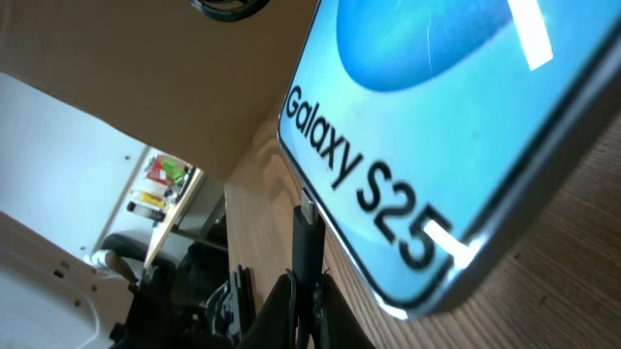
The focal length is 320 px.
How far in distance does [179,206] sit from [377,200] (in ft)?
6.44

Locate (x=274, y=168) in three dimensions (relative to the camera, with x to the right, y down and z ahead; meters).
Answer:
(-0.061, -0.010, 0.571)

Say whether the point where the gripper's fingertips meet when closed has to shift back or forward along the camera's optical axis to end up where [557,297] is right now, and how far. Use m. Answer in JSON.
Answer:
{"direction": "forward", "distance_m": 0.063}

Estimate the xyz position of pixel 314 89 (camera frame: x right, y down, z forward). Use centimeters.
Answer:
(0.2, -2.0, 7.7)

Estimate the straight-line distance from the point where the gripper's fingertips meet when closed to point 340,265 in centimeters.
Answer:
22.3

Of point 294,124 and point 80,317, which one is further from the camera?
point 80,317

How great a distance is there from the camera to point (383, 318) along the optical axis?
0.24 m

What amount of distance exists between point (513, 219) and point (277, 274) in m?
0.39

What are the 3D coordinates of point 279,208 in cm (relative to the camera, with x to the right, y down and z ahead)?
(-4.2, 5.4, 47.8)

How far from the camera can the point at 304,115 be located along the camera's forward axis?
8.0 centimetres

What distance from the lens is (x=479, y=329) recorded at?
181mm

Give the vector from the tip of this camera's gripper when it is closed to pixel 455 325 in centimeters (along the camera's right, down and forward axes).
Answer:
(9.2, 5.9, 9.9)

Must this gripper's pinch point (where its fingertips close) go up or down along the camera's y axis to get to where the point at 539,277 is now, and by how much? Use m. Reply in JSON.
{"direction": "down", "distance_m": 0.022}

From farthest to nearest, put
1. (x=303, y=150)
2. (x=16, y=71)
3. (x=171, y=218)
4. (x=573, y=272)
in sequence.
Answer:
(x=171, y=218), (x=16, y=71), (x=573, y=272), (x=303, y=150)

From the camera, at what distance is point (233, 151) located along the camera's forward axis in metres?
0.78

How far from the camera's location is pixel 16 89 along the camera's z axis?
176.5 centimetres

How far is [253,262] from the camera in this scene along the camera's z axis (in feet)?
1.55

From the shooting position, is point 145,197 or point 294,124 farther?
point 145,197

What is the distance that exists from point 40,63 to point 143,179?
4.811 ft

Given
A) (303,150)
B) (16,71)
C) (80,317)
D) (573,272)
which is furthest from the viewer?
(16,71)

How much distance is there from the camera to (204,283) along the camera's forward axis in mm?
1953

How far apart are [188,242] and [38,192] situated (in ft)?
3.13

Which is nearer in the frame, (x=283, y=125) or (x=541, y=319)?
(x=283, y=125)

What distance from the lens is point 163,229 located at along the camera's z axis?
6.306ft

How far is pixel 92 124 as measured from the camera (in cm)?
188.9

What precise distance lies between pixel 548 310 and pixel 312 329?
14.0 centimetres

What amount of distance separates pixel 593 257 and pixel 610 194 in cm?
3.4
